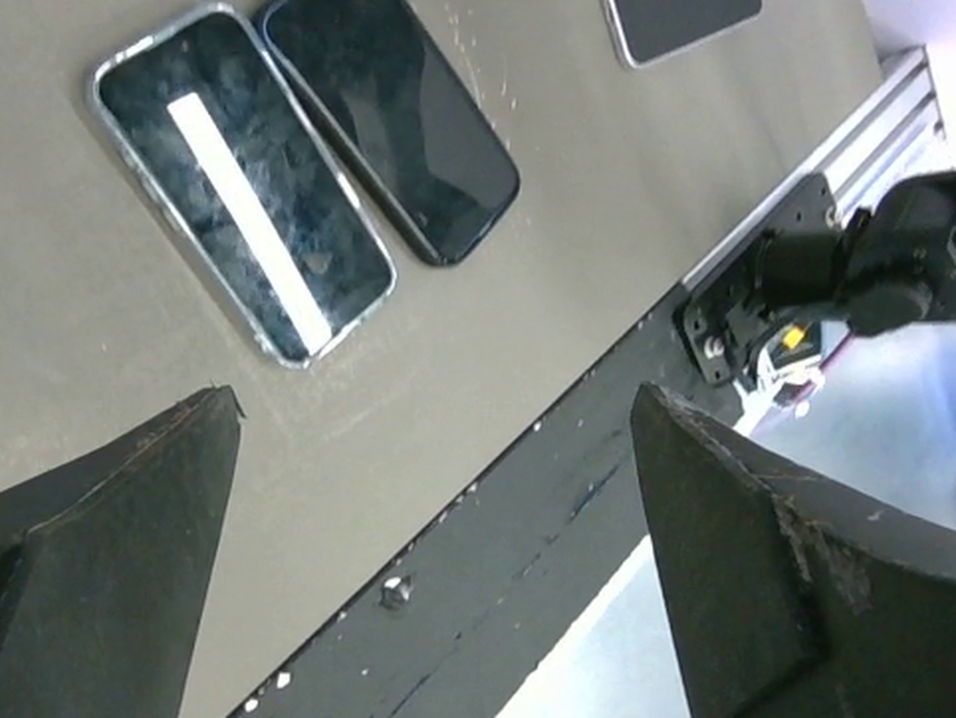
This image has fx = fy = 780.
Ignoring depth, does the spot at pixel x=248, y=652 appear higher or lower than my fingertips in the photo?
lower

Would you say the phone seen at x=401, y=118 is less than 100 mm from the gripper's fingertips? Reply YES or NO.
NO

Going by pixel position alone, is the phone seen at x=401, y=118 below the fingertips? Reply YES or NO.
NO

